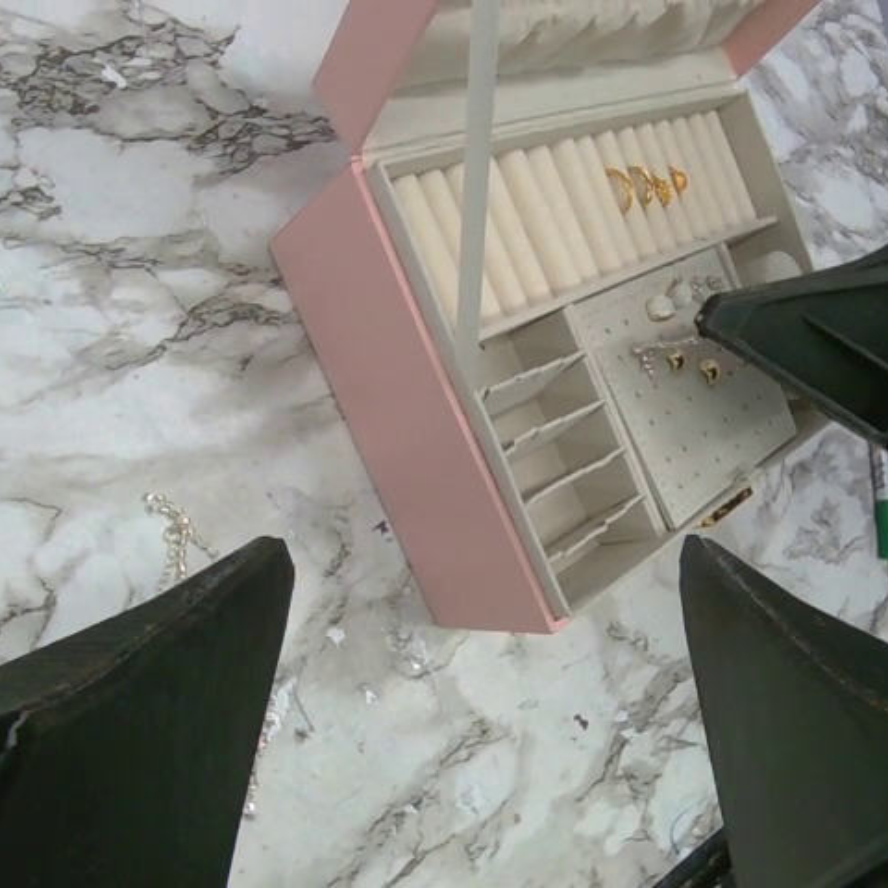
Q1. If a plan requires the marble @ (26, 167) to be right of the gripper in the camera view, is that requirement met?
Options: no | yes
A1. no

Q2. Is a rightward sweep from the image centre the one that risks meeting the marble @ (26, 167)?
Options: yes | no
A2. no

